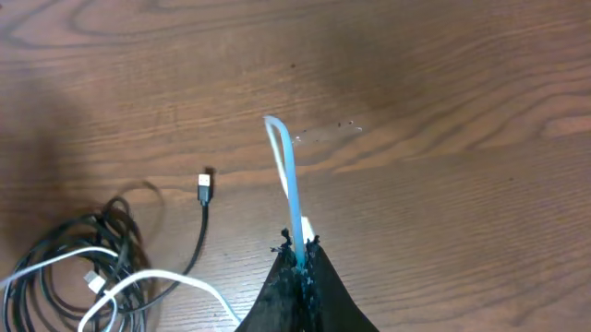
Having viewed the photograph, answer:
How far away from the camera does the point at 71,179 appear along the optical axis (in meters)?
0.353

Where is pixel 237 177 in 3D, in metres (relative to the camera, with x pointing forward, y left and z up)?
(0.337, 0.062, -0.014)

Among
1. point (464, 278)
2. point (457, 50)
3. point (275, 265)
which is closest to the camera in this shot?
point (275, 265)

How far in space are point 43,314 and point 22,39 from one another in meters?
0.338

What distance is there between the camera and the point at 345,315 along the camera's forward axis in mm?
59

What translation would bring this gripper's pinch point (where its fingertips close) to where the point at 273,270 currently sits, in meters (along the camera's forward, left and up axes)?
(-0.011, 0.005, 0.005)

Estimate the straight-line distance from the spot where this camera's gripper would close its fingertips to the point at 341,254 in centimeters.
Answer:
23.8

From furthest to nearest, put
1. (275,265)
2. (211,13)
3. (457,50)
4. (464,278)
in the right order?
(211,13) → (457,50) → (464,278) → (275,265)

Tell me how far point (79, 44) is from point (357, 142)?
0.363 m

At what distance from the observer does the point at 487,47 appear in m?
0.330

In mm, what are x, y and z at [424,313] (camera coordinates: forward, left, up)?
(305, -135, -153)

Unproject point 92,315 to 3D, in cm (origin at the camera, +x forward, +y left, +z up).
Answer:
(33.3, 22.5, -17.0)

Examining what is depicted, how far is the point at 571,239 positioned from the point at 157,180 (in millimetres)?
444

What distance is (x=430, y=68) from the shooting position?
333 millimetres

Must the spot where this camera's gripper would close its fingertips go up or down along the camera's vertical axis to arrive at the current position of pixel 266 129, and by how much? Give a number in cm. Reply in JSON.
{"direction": "up", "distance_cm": 7.5}

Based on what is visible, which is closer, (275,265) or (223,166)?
(275,265)

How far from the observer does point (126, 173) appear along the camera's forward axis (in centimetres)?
34.8

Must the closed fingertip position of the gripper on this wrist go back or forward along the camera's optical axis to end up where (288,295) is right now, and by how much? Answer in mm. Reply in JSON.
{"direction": "back", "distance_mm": 26}

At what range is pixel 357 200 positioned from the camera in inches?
12.73

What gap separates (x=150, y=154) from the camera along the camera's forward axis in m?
0.348

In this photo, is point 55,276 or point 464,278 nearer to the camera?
point 464,278

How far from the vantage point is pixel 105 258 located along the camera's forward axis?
328mm

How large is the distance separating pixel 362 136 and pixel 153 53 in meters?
0.269

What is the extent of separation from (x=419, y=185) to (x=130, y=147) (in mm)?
331

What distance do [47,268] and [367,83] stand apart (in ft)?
1.395

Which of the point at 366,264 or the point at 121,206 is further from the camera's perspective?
the point at 121,206

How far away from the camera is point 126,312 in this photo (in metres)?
0.317
